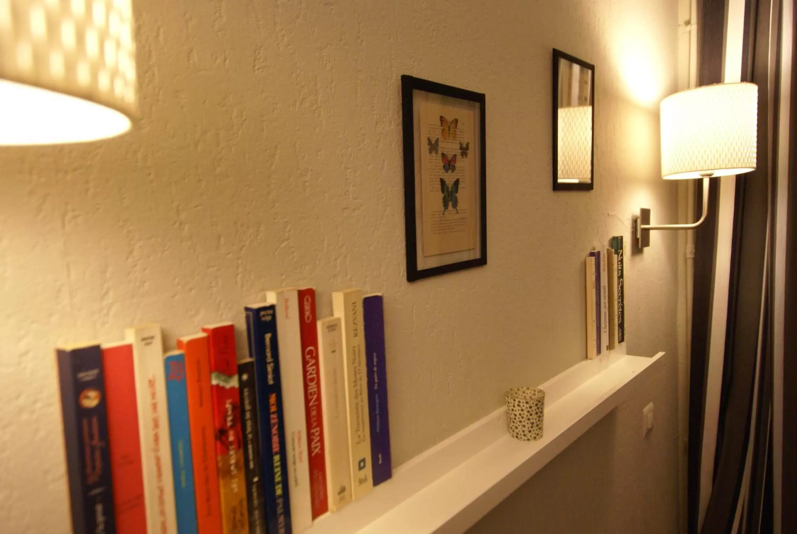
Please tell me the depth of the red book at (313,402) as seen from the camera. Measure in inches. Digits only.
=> 23.0
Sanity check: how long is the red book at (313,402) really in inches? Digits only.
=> 8.7
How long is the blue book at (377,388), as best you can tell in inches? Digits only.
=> 8.0
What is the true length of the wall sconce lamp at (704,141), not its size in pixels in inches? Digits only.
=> 13.4
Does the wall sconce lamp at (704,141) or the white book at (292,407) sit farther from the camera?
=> wall sconce lamp
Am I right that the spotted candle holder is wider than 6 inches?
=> no
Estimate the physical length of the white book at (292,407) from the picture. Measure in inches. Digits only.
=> 8.9
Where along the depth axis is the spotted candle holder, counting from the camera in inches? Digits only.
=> 32.0
